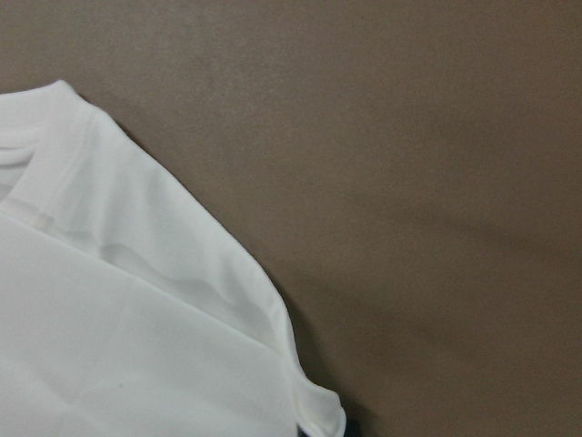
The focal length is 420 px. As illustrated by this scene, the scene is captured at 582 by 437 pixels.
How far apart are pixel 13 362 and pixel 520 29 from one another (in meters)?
0.254

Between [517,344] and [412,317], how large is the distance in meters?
0.035

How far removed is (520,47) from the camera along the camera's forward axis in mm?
147

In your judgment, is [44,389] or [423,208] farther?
[44,389]

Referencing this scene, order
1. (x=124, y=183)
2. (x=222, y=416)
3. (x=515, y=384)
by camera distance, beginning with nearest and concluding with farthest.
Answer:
(x=515, y=384), (x=222, y=416), (x=124, y=183)

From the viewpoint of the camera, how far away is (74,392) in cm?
18.4

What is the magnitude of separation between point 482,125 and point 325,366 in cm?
10.4

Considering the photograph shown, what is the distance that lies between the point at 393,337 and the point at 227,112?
0.111m

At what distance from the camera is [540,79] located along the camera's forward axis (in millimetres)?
145

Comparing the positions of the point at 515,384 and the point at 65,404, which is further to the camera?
the point at 65,404

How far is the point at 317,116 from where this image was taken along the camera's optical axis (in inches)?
6.52

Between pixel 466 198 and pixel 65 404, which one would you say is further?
pixel 65 404

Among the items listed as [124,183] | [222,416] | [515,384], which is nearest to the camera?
[515,384]

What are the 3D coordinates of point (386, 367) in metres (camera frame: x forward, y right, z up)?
(0.151, 0.034, -0.054)

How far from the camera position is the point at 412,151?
15.5 cm

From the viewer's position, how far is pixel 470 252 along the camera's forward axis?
146mm

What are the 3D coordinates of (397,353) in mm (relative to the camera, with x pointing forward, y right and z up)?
(150, 38, -49)

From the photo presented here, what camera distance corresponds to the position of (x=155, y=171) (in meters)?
0.182

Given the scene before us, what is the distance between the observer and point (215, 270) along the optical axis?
17.1cm

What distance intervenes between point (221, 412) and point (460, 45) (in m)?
0.165

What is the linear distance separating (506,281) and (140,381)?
147 millimetres

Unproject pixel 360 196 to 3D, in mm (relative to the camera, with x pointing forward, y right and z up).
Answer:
(158, 26, 8)

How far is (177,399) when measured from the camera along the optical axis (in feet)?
0.556
